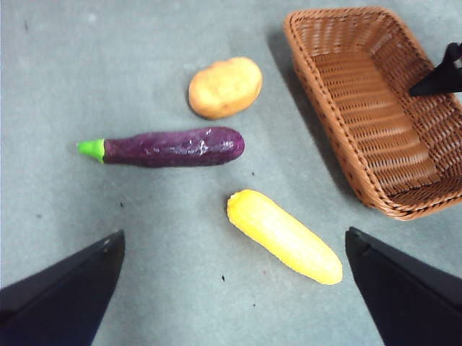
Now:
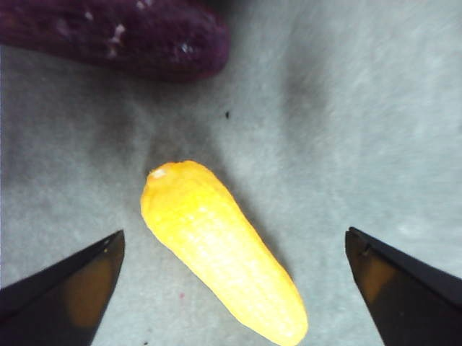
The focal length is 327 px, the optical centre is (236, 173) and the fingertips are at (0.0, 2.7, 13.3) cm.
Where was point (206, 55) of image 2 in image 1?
[236, 144]
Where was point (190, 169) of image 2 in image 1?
[246, 191]
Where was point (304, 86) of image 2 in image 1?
[284, 152]
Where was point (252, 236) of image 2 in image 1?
[294, 221]
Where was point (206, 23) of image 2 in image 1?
[232, 134]
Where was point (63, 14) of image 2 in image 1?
[182, 144]
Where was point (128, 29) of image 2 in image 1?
[205, 142]
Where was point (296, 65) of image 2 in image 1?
[276, 145]
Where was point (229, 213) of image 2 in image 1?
[277, 210]
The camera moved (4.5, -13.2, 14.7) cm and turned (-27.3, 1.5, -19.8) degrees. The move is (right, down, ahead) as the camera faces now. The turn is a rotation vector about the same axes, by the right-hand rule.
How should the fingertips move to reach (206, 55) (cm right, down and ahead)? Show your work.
Same point in image 1: (236, 144)
Lens distortion: small
With the camera's turn undone = (236, 144) rotated by (27.3, -1.5, 19.8) degrees = (269, -30)
Disparity in y = -30 − 55 = -85 px
Pixels from centre = -30 − 173 = -203 px
Depth = (focal length × move down − pixels from centre × move ahead) / disparity = (327 × (-13.2) − (-203) × 14.7) / (-85) = (-4316.4 − (-2984.1)) / (-85) = -1332.3 / (-85) = 15.7 cm
Right of the camera = (x − centre x) × depth / focal length = (206 − 236) × 15.7 / 327 = -1.4 cm
Down from the camera = (y − centre y) × depth / focal length = (55 − 173) × 15.7 / 327 = -5.7 cm
From the fingertips = (right, down, depth) − fingertips = (-1.4, -5.7, 15.7) − (0.0, 2.7, 13.3) = (-1.4, -8.4, 2.4) cm
Between the fingers? no
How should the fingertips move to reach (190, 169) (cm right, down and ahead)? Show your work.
Same point in image 1: (246, 191)
Lens distortion: small
With the camera's turn undone = (246, 191) rotated by (27.3, -1.5, 19.8) degrees = (259, 31)
Disparity in y = 31 − 169 = -138 px
Pixels from centre = 31 − 173 = -142 px
Depth = (focal length × move down − pixels from centre × move ahead) / disparity = (327 × (-13.2) − (-142) × 14.7) / (-138) = (-4316.4 − (-2087.4)) / (-138) = -2229 / (-138) = 16.2 cm
Right of the camera = (x − centre x) × depth / focal length = (190 − 236) × 16.2 / 327 = -2.3 cm
Down from the camera = (y − centre y) × depth / focal length = (169 − 173) × 16.2 / 327 = -0.2 cm
From the fingertips = (right, down, depth) − fingertips = (-2.3, -0.2, 16.2) − (0.0, 2.7, 13.3) = (-2.3, -2.9, 2.9) cm
Between the fingers? no
